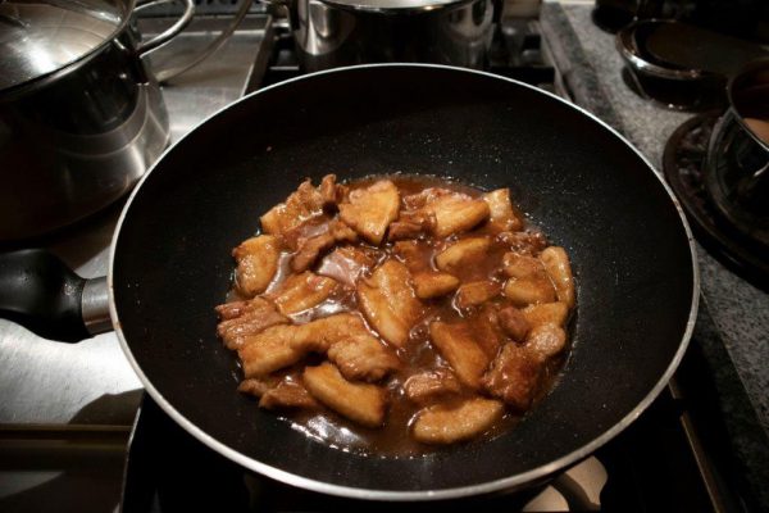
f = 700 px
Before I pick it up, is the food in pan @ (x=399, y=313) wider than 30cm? No
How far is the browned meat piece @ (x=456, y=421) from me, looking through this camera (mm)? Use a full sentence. In camera coordinates, the browned meat piece @ (x=456, y=421) has a depth of 333mm.
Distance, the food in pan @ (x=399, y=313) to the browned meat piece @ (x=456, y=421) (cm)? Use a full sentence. The Euclidean distance from the food in pan @ (x=399, y=313) to the browned meat piece @ (x=456, y=421) measures 6.9cm.
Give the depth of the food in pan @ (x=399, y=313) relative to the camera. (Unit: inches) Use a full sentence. In this image, the depth of the food in pan @ (x=399, y=313) is roughly 14.7in.
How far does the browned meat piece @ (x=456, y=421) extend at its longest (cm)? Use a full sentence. At its longest, the browned meat piece @ (x=456, y=421) measures roughly 4.6cm.
